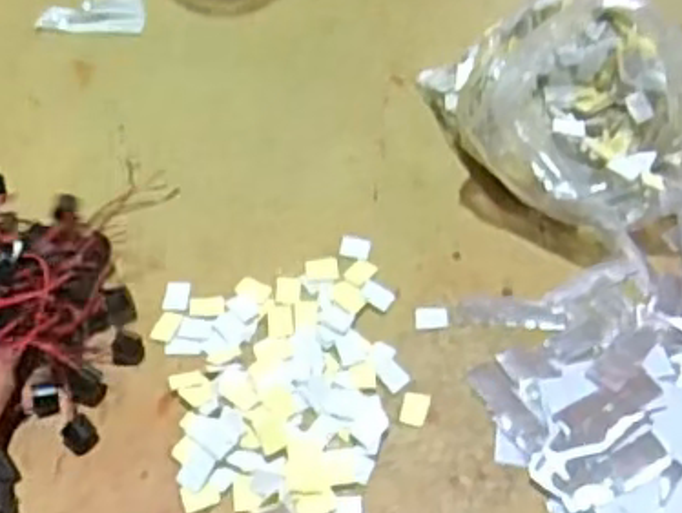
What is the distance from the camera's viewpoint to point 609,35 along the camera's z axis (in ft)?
1.54

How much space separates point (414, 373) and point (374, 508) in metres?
0.06

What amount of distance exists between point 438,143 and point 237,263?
0.390ft

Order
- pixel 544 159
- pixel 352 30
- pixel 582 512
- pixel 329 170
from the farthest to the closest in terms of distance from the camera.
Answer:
pixel 352 30 → pixel 329 170 → pixel 544 159 → pixel 582 512

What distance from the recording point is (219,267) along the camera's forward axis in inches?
17.94

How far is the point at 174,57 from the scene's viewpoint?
21.16 inches

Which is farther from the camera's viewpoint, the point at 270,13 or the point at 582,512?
the point at 270,13

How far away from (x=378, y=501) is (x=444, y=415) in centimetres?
4.5

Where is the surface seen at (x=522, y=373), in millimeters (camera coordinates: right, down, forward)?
(76, 49, 428)

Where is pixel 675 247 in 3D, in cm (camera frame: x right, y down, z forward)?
(15.4, -0.4, 47.0)

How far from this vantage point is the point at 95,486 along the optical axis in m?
0.40

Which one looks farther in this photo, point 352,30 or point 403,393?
point 352,30

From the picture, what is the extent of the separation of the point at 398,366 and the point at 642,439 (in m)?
0.10

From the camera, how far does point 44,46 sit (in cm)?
53.8

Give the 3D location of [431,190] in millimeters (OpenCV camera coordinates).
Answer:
(43, -31, 487)

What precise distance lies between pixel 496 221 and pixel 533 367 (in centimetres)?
8.0

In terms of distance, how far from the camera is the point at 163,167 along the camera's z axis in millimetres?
489

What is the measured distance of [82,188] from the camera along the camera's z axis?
0.48 m

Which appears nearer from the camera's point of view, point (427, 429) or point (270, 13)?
point (427, 429)

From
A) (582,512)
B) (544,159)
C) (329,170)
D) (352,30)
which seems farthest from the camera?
(352,30)

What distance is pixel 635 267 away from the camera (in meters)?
0.47

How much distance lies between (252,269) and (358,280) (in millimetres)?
47

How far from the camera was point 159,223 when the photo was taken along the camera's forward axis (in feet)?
1.54
